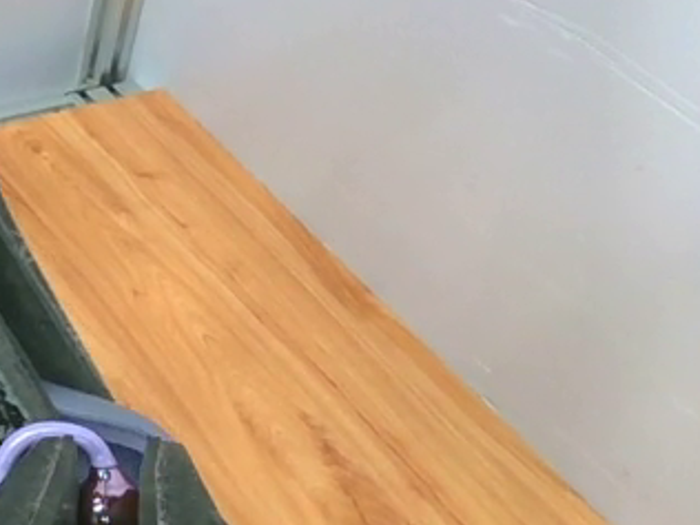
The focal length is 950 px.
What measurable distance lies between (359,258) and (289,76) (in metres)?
0.15

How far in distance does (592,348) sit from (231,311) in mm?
232

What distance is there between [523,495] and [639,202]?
0.20 m

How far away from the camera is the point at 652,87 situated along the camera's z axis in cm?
56.6

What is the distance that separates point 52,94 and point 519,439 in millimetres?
494

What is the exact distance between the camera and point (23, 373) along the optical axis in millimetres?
142

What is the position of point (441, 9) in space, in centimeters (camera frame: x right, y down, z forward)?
(5.2, -15.6, 63.7)

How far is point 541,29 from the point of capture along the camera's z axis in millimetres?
599

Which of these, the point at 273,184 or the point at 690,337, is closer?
the point at 690,337

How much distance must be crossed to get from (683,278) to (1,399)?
19.67 inches

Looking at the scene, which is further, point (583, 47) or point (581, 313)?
point (581, 313)

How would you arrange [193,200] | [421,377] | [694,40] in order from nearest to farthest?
1. [694,40]
2. [421,377]
3. [193,200]

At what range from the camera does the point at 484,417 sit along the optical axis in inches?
26.81

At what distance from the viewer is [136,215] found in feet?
2.31

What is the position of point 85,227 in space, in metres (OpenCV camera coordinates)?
(-0.192, -0.027, 0.677)

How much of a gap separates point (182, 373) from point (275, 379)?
2.52 inches

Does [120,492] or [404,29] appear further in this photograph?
[404,29]

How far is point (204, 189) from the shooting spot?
0.76 metres

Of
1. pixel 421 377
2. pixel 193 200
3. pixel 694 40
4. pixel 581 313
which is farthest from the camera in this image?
pixel 193 200

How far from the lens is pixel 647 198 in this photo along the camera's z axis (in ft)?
1.91

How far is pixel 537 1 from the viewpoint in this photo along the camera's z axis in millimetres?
595

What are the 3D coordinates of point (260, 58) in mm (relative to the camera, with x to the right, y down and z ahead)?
(-72, -157, 756)

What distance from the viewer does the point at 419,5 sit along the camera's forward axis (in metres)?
0.65
